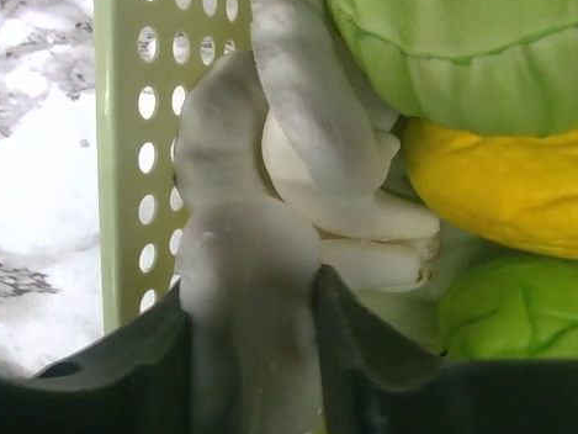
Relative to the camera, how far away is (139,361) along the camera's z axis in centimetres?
7.7

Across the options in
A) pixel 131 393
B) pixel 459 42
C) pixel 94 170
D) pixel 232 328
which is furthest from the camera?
pixel 94 170

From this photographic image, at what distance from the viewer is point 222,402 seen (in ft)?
0.354

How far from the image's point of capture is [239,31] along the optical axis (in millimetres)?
169

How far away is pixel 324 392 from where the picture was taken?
11.5 centimetres

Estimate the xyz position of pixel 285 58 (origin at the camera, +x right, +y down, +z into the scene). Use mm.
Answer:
(-1, -37, 111)

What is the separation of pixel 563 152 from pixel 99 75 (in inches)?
4.75

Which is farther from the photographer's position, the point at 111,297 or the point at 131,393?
the point at 111,297

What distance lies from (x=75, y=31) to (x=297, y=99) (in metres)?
0.145

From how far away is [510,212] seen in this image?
0.134 m

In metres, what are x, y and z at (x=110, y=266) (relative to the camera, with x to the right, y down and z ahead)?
(-0.048, 0.013, 0.129)

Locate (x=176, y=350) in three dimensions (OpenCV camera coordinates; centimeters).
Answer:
(-2.1, 2.5, 9.1)

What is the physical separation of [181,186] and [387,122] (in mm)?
62

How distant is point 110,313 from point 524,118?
0.114m

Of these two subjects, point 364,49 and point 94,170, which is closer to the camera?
point 364,49

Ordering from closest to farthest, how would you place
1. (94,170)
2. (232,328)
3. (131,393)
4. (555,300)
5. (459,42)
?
(131,393) → (459,42) → (232,328) → (555,300) → (94,170)

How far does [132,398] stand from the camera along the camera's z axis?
6.6 cm

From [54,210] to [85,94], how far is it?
6.1cm

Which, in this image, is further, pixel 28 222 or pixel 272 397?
pixel 28 222

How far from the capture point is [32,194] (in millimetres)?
238

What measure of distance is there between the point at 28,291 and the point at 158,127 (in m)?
0.171

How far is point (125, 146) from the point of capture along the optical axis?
0.405 feet

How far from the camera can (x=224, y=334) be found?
110 millimetres
